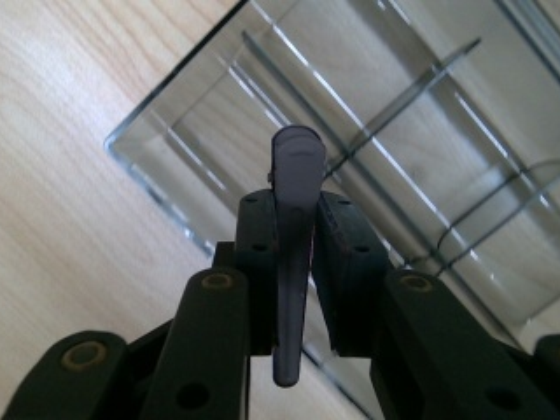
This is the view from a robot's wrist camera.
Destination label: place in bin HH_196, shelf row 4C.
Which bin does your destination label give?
Bin HH_196
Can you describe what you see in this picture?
My black gripper is holding a slim grey object with a rounded end above a clear divided container on a light wood-grain surface.
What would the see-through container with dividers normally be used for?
It is normally used to keep small items sorted in separate compartments.
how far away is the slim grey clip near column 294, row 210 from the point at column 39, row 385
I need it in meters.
Approx. 0.063 m
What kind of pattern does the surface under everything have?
It has a light wood-grain pattern.
